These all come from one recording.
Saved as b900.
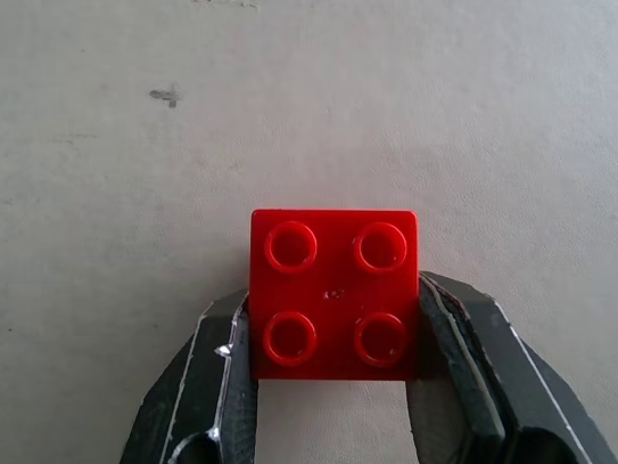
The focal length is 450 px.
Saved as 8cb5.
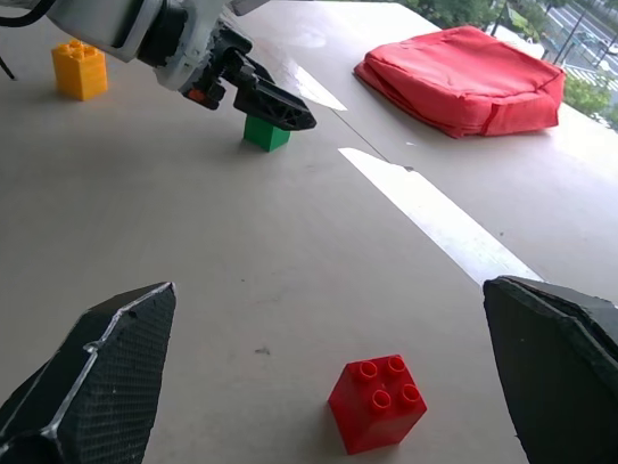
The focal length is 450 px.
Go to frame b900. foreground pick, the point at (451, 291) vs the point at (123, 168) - the point at (451, 291)
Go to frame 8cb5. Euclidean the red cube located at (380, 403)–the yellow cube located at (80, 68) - 368 millimetres
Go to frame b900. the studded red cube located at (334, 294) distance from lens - 82 millimetres
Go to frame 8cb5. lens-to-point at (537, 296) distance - 85 millimetres
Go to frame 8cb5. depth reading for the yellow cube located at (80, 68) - 385 millimetres
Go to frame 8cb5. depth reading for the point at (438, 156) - 464 millimetres
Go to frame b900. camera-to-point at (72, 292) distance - 111 millimetres
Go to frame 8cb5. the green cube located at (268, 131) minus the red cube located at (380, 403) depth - 196 millimetres
